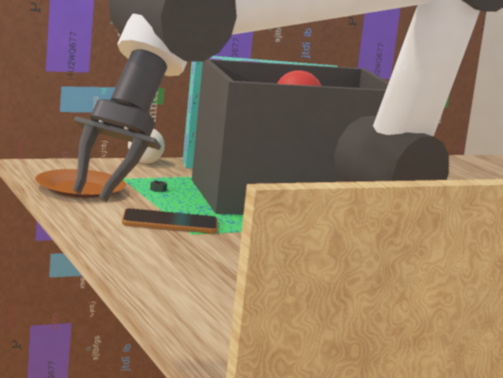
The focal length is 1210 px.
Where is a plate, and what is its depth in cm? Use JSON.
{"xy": [67, 179], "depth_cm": 206.7}
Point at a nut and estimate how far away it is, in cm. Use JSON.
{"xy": [158, 186], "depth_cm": 206.4}
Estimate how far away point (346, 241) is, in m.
1.230
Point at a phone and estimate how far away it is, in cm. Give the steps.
Position in the image: (170, 220)
Endpoints: (123, 216), (217, 225)
Size in pixels = sqrt((217 - 123)^2 + (225 - 216)^2) = 94 px
True size ≈ 14.7 cm
Depth = focal length * true size / size in pixels = 1210 * 14.7 / 94 = 189.2 cm
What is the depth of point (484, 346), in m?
1.348
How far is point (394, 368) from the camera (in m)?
1.304
